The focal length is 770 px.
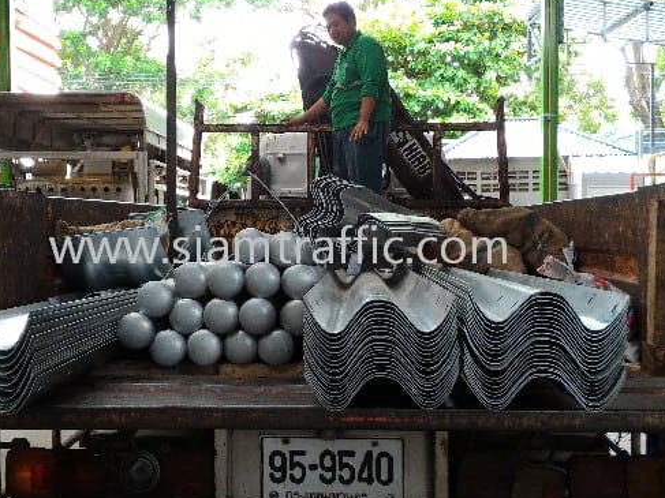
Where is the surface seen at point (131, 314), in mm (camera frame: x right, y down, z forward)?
(-659, 215, 2485)

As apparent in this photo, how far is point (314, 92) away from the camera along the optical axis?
548 centimetres

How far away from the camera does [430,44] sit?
1519 centimetres

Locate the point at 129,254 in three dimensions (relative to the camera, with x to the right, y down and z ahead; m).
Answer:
(-0.80, 0.02, 2.97)

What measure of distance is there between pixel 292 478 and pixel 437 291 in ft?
2.02

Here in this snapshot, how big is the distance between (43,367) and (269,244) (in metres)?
1.10

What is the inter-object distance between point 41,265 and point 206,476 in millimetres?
1174

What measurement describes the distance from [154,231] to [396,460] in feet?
5.32

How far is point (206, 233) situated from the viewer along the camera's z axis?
3794 millimetres

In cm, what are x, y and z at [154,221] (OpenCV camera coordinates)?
(-82, -13, 349)

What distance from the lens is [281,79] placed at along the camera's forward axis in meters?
19.9

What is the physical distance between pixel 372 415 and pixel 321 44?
13.5ft

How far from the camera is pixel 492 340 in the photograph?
1755 mm

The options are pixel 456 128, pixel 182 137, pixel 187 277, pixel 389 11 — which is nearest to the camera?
pixel 187 277

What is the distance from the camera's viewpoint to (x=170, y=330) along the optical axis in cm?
242

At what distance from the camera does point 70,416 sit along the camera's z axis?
1.82m

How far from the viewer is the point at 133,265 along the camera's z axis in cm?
299

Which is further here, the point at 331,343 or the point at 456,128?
the point at 456,128

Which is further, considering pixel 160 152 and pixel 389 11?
pixel 389 11

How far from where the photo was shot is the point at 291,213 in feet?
14.6

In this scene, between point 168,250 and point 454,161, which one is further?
point 454,161

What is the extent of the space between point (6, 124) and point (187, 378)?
667cm

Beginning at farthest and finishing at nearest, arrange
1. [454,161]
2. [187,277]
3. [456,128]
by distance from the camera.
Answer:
[454,161]
[456,128]
[187,277]
